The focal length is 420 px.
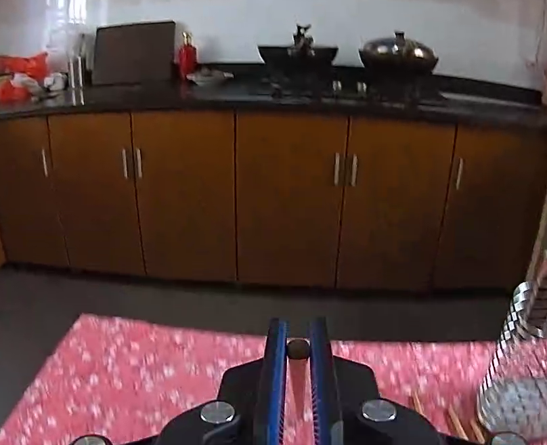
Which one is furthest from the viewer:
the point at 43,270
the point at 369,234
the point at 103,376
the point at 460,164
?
the point at 43,270

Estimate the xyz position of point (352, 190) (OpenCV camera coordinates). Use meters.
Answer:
(0.268, -0.109, 1.406)

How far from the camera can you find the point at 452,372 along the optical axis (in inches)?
15.35

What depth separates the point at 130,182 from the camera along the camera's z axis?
4.794ft

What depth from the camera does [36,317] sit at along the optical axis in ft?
4.453

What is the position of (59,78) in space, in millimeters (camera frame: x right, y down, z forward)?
(-1059, -702, 1781)

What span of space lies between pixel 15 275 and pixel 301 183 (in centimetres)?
132.9

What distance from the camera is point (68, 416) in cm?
32.0

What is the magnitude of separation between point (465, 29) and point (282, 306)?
147.0 cm

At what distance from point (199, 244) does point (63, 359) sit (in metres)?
1.156

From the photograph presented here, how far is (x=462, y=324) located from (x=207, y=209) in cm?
102.6

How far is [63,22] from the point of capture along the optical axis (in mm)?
1768

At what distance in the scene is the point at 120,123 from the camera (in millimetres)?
1374

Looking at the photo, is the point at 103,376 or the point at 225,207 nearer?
the point at 103,376

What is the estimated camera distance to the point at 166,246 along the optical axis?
61.42 inches

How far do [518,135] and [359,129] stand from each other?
22.78 inches

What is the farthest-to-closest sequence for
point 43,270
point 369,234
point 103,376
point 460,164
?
point 43,270, point 369,234, point 460,164, point 103,376

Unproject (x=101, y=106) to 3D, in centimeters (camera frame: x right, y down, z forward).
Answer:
(-61.6, -41.1, 136.6)

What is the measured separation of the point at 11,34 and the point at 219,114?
1.513 metres

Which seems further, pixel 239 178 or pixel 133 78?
pixel 133 78

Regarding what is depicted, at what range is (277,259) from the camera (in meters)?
1.540

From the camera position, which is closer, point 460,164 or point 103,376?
point 103,376

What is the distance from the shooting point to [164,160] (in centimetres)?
141.6
